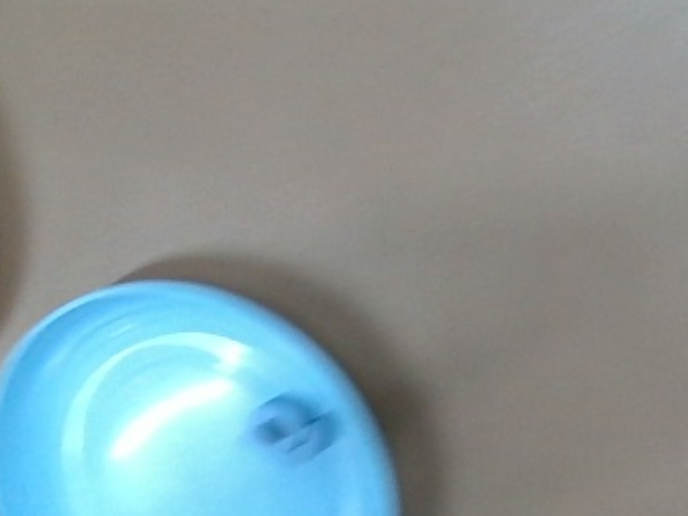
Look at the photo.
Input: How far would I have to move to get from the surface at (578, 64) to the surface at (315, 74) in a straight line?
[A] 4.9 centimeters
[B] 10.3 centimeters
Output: [B]
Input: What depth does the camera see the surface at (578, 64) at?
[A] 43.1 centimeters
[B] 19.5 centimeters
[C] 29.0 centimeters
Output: [C]
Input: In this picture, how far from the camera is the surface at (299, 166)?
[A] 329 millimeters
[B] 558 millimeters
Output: [A]
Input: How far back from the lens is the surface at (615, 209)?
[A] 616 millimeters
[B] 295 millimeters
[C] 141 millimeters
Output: [B]
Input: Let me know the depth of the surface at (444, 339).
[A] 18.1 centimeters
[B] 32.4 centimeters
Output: [B]
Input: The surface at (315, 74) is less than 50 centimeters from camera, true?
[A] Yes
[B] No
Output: [A]
